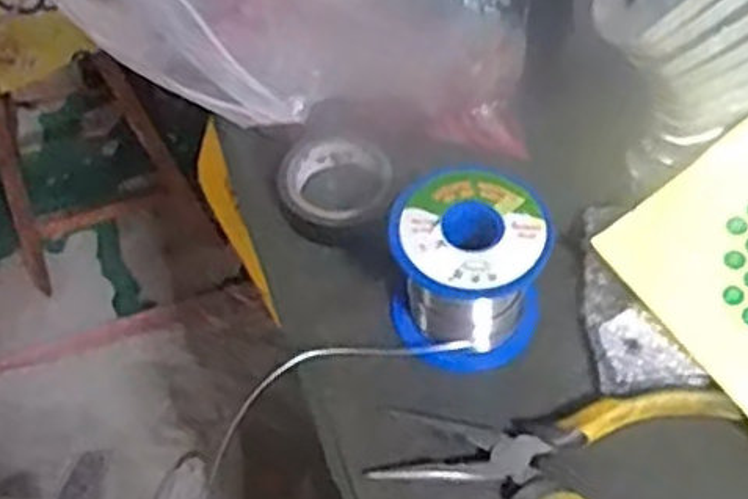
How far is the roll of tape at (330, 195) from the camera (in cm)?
45.2
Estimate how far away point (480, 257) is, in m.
0.368
